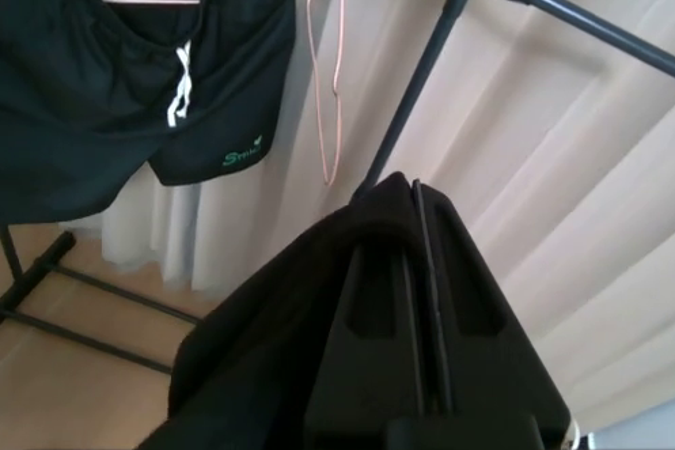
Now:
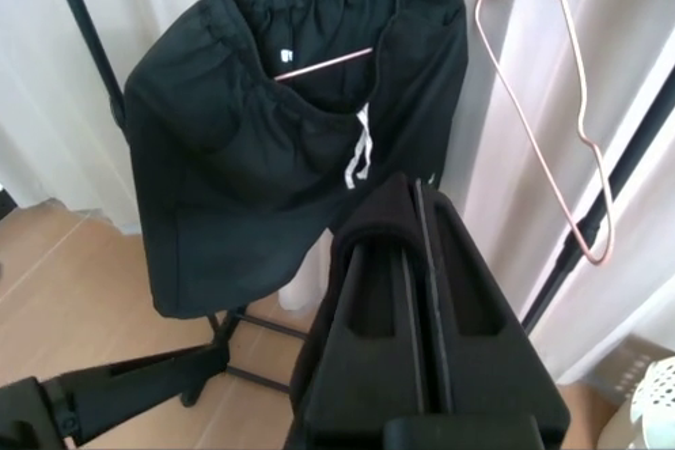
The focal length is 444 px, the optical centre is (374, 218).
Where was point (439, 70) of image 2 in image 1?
[267, 38]
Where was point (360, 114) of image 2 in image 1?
[180, 51]
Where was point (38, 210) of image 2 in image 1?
out of view
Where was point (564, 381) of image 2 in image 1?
hidden
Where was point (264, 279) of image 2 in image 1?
[71, 202]
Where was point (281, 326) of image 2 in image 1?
[101, 282]
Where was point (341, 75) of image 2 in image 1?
[174, 21]
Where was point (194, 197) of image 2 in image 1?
out of view
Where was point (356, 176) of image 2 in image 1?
[177, 114]
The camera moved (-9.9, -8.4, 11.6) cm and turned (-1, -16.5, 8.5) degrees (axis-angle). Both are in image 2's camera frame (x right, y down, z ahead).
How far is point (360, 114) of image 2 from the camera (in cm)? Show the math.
Same point in image 1: (180, 51)
Lens distortion: small
With the camera's turn undone = (180, 51) rotated by (1, 16.5, -8.5) degrees = (297, 76)
Shift in x = 297 - 360 = -63 px
Pixels from centre = 297 - 374 = -77 px
Depth = (focal length × move right - pixels from centre × move ahead) / shift = (444 × (-9.9) - (-77) × 11.6) / (-63) = (-4395.6 - (-893.2)) / (-63) = -3502.4 / (-63) = 55.6 cm
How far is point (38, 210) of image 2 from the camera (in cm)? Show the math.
Same point in image 1: out of view, so can't triangulate
Depth by eye ≈ 165.2 cm
